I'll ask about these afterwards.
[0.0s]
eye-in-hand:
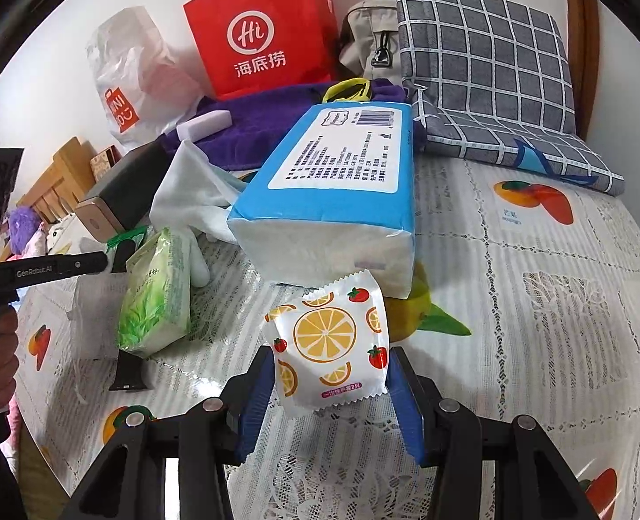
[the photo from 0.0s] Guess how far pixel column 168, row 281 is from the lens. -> Approximately 13.6 cm.
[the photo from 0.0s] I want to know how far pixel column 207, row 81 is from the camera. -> 43.5 cm or so.
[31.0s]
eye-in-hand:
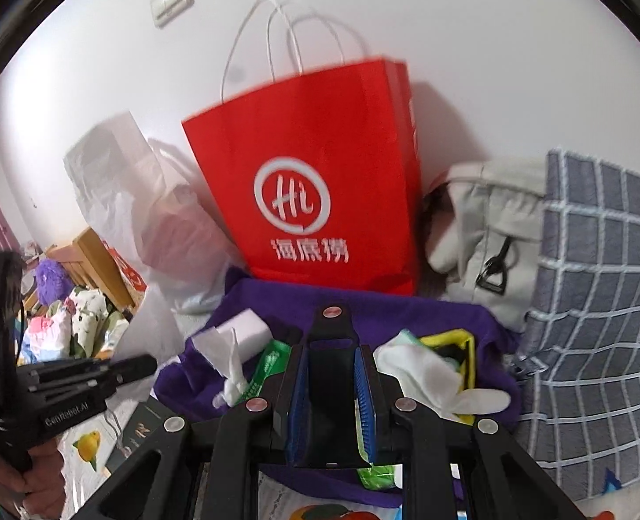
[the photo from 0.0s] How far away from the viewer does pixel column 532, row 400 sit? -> It's 8.8 cm away.
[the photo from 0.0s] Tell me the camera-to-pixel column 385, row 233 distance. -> Maybe 10.8 cm.
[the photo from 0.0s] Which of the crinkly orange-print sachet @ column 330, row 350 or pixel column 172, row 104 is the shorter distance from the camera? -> The crinkly orange-print sachet @ column 330, row 350, it seems.
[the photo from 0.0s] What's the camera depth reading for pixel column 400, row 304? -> Estimated at 14.1 cm.
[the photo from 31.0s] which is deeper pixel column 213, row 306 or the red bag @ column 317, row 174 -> pixel column 213, row 306
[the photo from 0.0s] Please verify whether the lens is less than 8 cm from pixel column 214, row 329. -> Nope.
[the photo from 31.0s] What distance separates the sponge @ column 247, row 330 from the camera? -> 30.3 cm.
